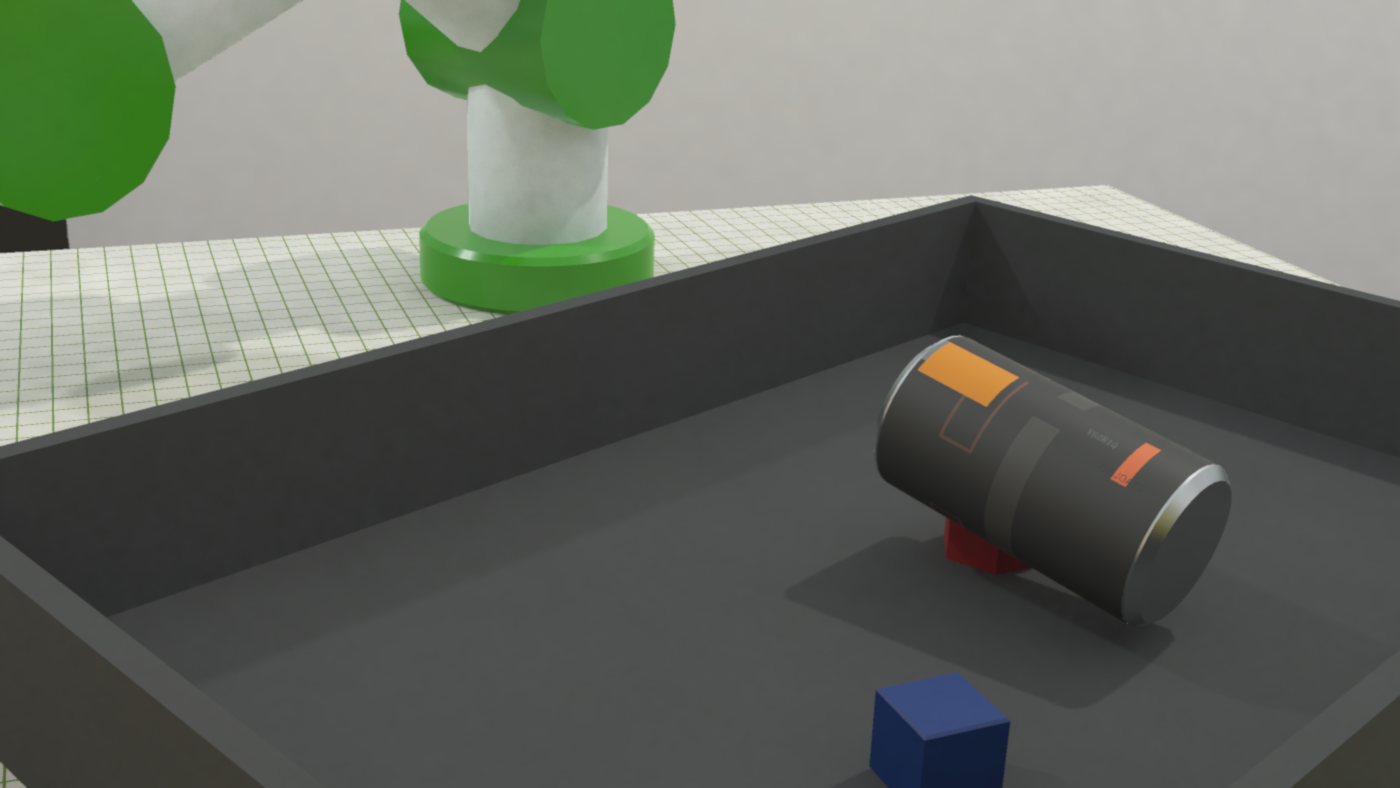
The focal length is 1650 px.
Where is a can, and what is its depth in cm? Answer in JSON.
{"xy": [1053, 478], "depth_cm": 59.0}
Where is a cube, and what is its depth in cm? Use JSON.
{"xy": [938, 735], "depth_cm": 49.5}
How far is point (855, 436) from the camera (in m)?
0.788
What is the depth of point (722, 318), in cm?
80.1
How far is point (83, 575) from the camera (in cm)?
59.1
